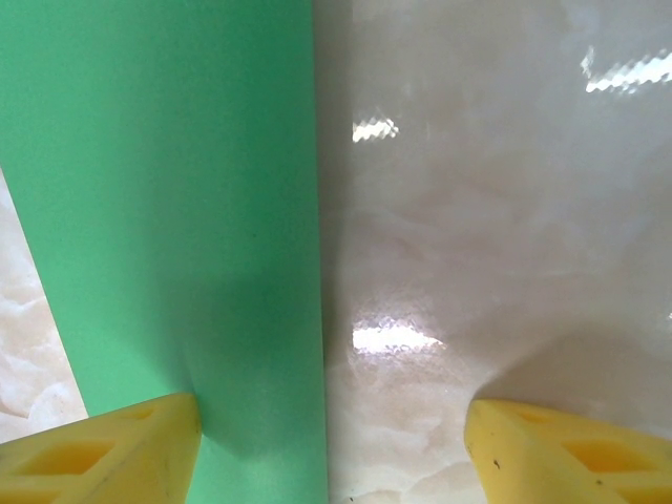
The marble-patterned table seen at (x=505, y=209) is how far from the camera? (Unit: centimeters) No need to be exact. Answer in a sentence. The distance between the lens and the marble-patterned table seen at (x=505, y=209) is 7 centimeters.
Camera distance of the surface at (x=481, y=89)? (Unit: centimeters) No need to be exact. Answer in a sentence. The surface at (x=481, y=89) is at a depth of 7 centimeters.
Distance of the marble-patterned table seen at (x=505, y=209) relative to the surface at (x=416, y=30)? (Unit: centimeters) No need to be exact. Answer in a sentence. The estimated distance from the marble-patterned table seen at (x=505, y=209) to the surface at (x=416, y=30) is 3 centimeters.
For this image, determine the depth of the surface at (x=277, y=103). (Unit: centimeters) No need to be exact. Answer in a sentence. The distance from the camera to the surface at (x=277, y=103) is 7 centimeters.
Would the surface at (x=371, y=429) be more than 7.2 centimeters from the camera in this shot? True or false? True.
